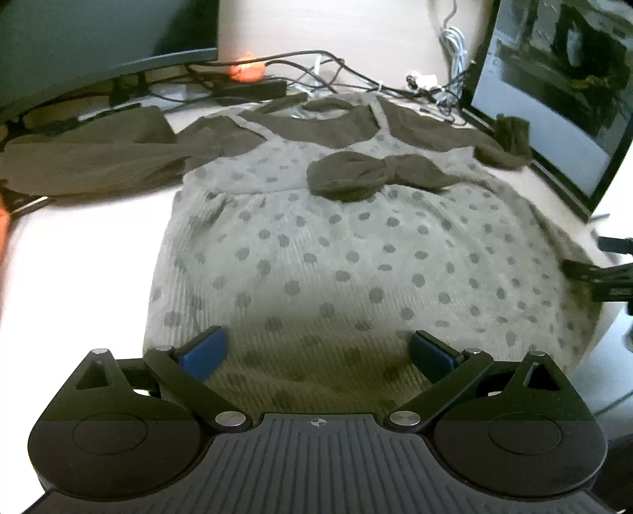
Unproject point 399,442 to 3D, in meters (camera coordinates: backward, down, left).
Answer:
(-0.052, 0.038, -0.017)

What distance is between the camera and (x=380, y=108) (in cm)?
36.1

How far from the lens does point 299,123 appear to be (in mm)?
341

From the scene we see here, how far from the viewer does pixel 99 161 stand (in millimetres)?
196

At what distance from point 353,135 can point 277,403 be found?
1.036 feet

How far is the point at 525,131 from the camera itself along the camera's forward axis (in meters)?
0.383

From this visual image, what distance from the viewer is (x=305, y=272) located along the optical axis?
0.181m

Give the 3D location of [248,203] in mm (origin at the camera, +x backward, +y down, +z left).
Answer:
(-228, -46, 53)

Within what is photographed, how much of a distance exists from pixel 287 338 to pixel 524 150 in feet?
1.675

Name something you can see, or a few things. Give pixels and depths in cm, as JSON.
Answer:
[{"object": "brown bow", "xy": [376, 174], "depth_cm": 26.5}]

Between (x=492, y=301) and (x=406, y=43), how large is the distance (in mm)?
529

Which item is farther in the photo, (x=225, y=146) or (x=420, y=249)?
(x=225, y=146)

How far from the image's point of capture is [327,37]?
0.411 metres

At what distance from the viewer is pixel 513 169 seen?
15.30 inches

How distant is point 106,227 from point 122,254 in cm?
4.2

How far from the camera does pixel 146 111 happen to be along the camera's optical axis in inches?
9.16

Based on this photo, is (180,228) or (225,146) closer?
(180,228)

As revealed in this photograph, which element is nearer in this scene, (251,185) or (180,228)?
(180,228)
